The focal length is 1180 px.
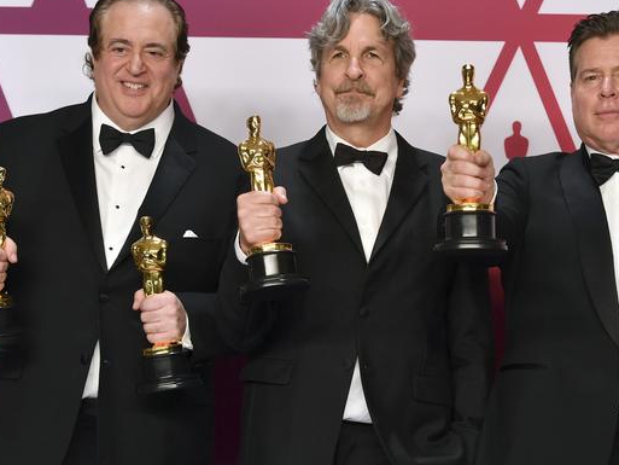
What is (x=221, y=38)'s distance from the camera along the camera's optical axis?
4.40 meters

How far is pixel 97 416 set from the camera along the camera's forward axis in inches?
130

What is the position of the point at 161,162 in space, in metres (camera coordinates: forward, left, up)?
(3.49, 0.44, 0.21)

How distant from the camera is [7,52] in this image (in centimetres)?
445

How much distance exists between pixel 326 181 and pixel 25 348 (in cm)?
98

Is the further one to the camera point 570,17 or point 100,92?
point 570,17

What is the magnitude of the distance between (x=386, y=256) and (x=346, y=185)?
0.27m

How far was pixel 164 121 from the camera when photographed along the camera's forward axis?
3.59m

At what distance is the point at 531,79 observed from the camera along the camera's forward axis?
4.32m

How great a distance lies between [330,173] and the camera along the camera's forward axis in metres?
3.34

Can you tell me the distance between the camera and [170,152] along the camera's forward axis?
3512 millimetres

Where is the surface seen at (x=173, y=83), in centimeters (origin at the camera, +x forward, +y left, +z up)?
(361, 42, 46)

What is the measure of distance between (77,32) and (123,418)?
173cm

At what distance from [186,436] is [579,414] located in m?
1.10

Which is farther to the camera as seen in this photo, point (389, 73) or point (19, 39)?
point (19, 39)

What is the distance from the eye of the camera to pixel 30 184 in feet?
11.4

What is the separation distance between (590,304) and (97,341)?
1.38 m

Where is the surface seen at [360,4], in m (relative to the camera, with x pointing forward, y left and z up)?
(3.42, -0.15, 0.67)

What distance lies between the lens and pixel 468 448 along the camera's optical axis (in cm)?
321

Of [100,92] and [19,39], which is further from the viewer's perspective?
[19,39]

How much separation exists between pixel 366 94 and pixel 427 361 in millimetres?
781
